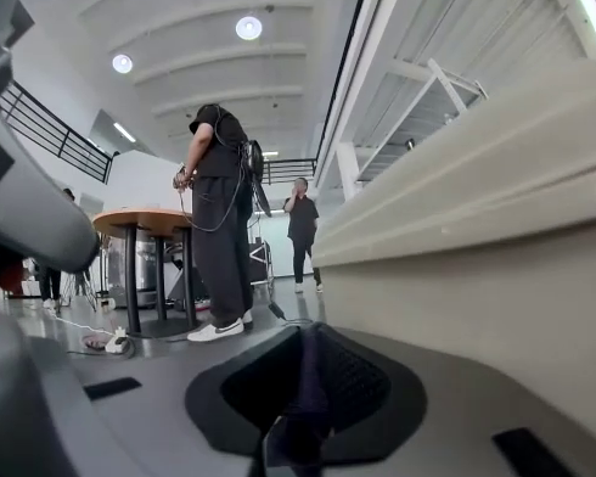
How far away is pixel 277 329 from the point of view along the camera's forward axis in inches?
41.74

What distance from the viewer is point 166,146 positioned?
591.1 cm

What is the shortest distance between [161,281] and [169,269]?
1.409ft

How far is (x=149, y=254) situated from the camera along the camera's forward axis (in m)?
1.880

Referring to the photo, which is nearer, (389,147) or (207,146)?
(207,146)

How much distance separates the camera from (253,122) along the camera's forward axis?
19.805ft

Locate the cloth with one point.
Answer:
(308, 385)

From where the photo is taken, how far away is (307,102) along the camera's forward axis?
17.883 feet

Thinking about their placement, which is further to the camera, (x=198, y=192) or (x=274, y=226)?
(x=274, y=226)

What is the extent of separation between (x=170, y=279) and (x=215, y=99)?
6.039m

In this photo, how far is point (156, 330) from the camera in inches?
40.49

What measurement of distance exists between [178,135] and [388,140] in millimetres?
7727

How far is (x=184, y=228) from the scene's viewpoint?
122.7 centimetres

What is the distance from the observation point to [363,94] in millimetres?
1901

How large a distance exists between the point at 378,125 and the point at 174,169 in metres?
4.362

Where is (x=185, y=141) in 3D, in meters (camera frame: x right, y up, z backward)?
(-4.609, 3.899, -6.306)

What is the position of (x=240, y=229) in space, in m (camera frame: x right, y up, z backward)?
(-0.357, 0.056, -1.107)

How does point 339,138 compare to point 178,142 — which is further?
point 178,142
